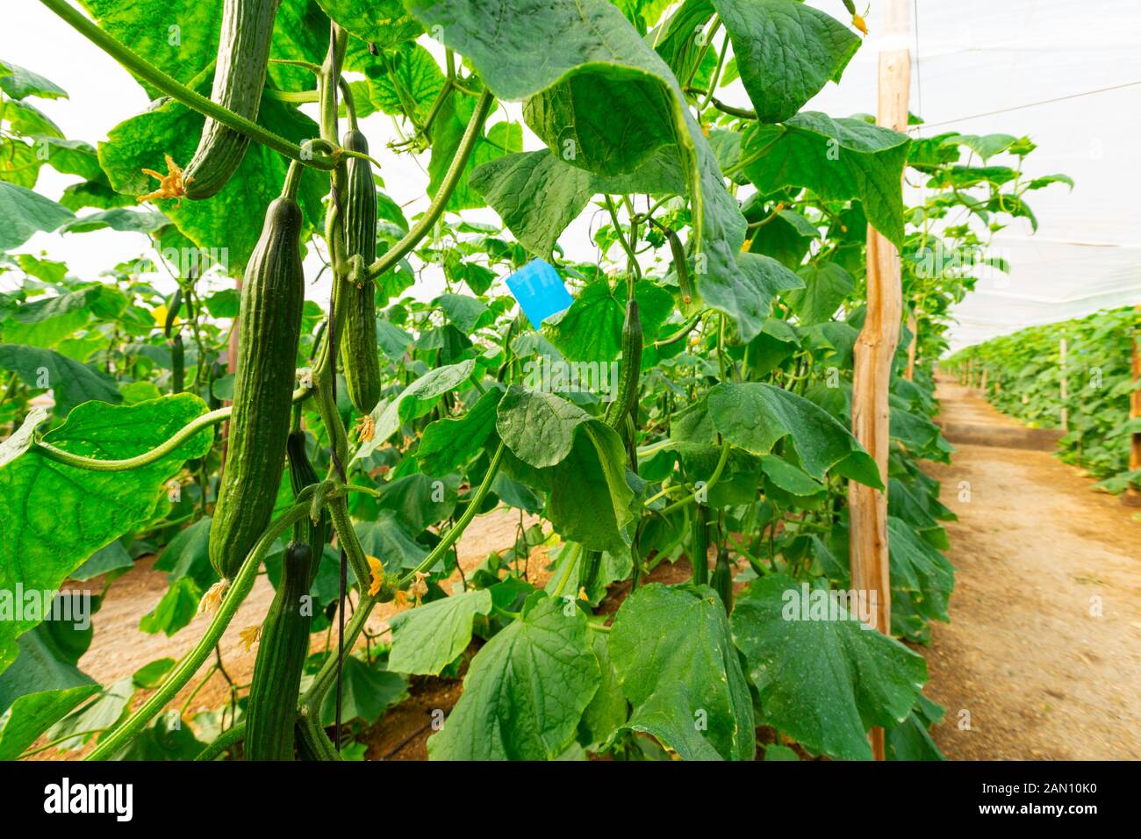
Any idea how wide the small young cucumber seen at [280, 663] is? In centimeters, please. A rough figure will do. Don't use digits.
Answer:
Four centimetres
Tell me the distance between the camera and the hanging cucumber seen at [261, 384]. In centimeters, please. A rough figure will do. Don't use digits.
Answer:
Fifty-two centimetres
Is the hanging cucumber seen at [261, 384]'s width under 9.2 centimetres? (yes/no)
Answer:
Yes
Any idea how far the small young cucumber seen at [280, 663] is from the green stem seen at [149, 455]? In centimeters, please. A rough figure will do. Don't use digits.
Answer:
Twenty-one centimetres
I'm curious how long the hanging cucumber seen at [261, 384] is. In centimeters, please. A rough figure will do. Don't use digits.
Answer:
Thirty-two centimetres
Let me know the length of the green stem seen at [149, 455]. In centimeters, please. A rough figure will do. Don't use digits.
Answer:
Twenty-two centimetres
